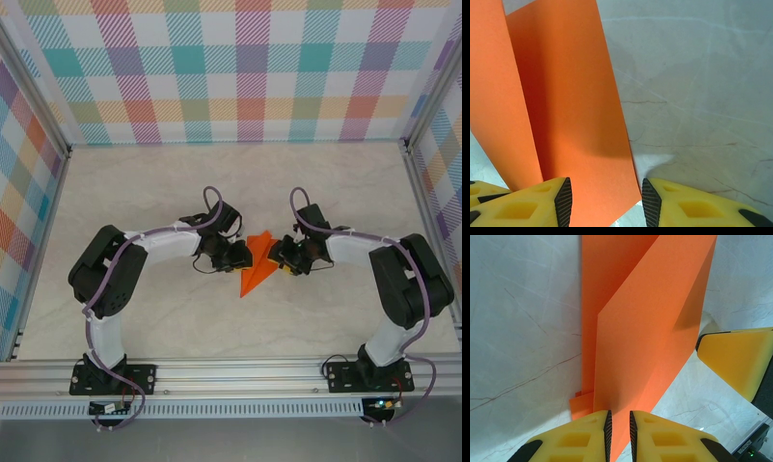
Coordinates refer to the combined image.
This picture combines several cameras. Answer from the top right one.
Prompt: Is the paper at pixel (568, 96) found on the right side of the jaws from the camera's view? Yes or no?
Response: no

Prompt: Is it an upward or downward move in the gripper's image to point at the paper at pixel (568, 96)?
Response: up

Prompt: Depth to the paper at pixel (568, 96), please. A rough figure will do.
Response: 10 centimeters

